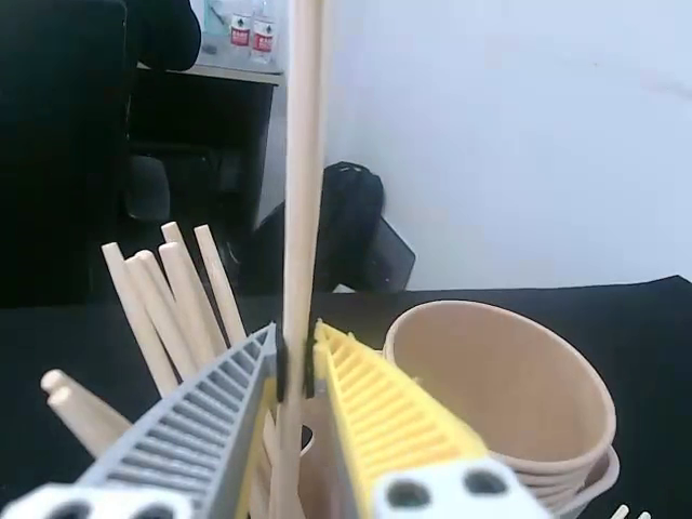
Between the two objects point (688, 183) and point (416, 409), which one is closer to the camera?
point (416, 409)

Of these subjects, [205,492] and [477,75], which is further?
[477,75]

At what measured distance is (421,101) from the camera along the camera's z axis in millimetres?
1043

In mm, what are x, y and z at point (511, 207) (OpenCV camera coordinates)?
(299, -77, 827)

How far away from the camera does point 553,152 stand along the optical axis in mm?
745

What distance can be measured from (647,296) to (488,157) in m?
0.37

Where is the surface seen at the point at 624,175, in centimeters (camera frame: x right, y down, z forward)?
(37.9, -10.1, 64.4)

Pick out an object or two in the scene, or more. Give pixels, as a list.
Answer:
- stacked paper cups (500, 377)

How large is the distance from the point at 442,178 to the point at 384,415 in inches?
37.05

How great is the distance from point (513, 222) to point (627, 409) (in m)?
0.42

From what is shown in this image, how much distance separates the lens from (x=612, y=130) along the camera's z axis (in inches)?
25.85

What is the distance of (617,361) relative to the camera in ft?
1.70

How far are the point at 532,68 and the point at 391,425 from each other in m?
0.81

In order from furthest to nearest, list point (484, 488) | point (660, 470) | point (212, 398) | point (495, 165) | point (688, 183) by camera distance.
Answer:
1. point (495, 165)
2. point (688, 183)
3. point (660, 470)
4. point (212, 398)
5. point (484, 488)

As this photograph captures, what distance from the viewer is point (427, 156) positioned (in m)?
1.03

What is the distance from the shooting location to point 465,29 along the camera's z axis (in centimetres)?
90.8

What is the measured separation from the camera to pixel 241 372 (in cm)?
10.3

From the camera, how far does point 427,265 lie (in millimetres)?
1055
